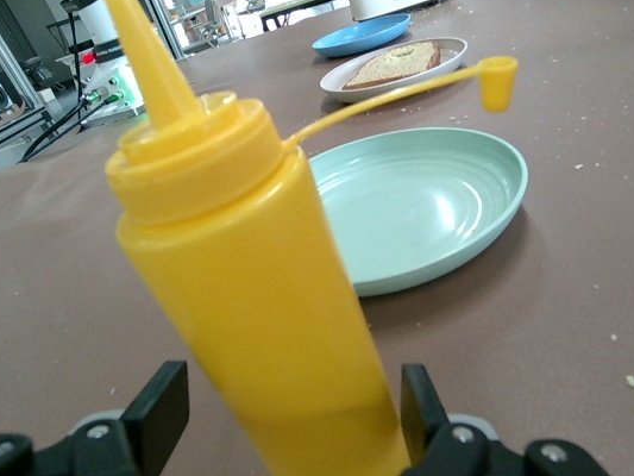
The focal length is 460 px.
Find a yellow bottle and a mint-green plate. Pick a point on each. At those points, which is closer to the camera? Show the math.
Yellow bottle: at (225, 231), depth ≈ 8.0 cm
Mint-green plate: at (418, 199), depth ≈ 33.7 cm
Comparison: 8.0 < 33.7
Closer to the camera: yellow bottle
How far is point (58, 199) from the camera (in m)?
0.61
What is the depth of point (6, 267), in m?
0.47
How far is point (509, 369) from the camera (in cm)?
20.0
